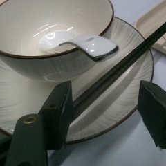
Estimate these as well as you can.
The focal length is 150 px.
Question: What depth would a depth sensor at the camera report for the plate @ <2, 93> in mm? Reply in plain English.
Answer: The plate @ <2, 93> is at a depth of 165 millimeters.

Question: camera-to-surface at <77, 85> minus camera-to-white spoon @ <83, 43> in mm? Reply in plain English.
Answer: From the viewpoint, the surface at <77, 85> is farther than the white spoon @ <83, 43> by approximately 75 millimeters.

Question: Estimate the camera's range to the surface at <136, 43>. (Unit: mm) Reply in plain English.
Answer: Measured from the camera, the surface at <136, 43> is 174 millimeters away.

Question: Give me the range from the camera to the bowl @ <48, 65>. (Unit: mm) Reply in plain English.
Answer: The bowl @ <48, 65> sits 112 millimeters from the camera.

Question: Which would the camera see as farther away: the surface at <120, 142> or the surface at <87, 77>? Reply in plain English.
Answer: Between the surface at <87, 77> and the surface at <120, 142>, the one that lies farther from the camera is the surface at <87, 77>.

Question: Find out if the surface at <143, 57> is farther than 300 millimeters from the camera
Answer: No

